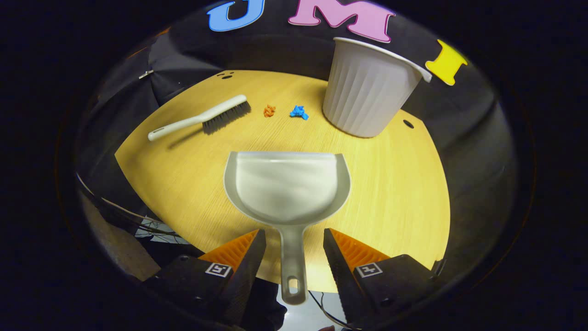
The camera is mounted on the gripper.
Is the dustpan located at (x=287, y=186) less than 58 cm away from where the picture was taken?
yep
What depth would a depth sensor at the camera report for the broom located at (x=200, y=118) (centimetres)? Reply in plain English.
About 26.3 cm from the camera.
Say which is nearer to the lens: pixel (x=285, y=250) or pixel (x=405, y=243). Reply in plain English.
Pretty sure it's pixel (x=285, y=250).
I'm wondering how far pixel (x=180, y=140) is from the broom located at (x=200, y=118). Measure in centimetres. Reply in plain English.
Best guess: 9.7 cm.
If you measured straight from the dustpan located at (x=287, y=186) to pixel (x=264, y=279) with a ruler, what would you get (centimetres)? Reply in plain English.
Looks like 17.7 cm.
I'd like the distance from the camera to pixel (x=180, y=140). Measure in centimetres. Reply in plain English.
Depth: 28.8 cm.
